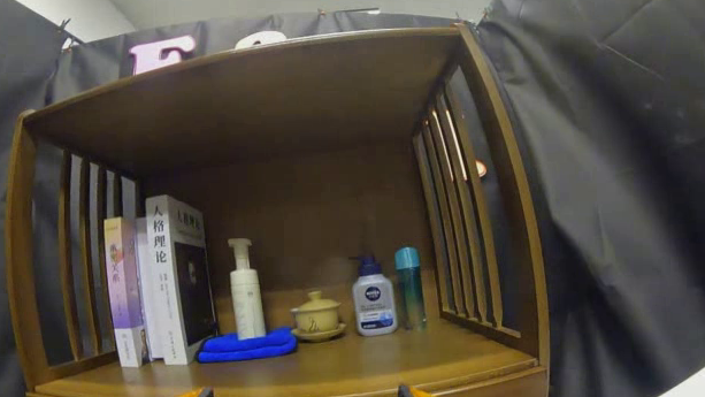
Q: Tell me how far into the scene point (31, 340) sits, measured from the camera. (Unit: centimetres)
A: About 27.2 cm
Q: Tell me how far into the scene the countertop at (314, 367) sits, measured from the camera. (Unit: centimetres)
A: About 37.3 cm
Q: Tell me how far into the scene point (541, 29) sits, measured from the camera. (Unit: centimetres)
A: About 110.2 cm
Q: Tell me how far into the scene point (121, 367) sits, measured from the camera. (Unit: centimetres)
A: About 37.8 cm
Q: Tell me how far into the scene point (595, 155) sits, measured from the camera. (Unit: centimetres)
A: About 92.1 cm
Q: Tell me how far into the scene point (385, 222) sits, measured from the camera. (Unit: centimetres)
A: About 66.4 cm
